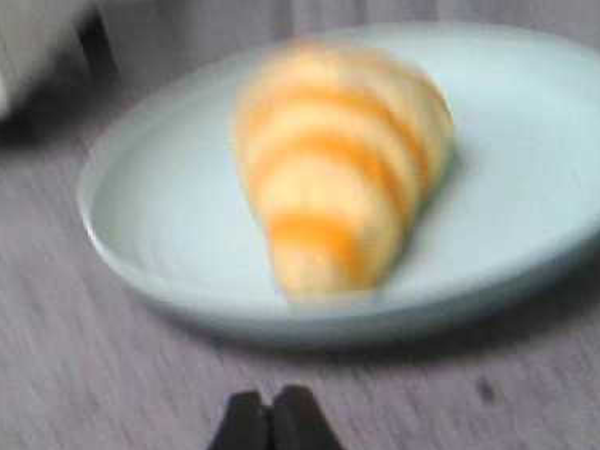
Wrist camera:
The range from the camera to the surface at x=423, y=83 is twenty-nine centimetres.
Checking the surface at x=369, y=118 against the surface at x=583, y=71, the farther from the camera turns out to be the surface at x=583, y=71.
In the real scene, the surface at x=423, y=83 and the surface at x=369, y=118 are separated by four centimetres, point to point.
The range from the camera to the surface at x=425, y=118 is twenty-seven centimetres.
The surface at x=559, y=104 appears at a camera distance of thirty-one centimetres.
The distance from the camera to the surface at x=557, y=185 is twenty-eight centimetres.
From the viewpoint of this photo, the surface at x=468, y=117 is thirty-three centimetres away.
